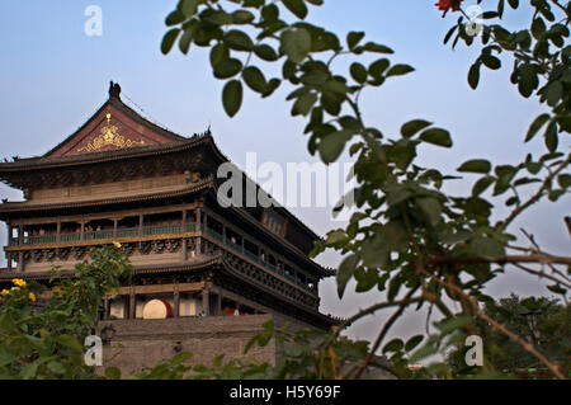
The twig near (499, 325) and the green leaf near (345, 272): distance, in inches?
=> ~6.4 in
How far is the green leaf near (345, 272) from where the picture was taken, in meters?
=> About 0.843 m.
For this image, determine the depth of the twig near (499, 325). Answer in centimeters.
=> Roughly 83.2 cm from the viewpoint.
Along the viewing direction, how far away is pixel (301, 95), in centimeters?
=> 83.9 cm.
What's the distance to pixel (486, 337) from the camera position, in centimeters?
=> Approximately 84.5 cm.
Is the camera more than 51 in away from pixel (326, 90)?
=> no
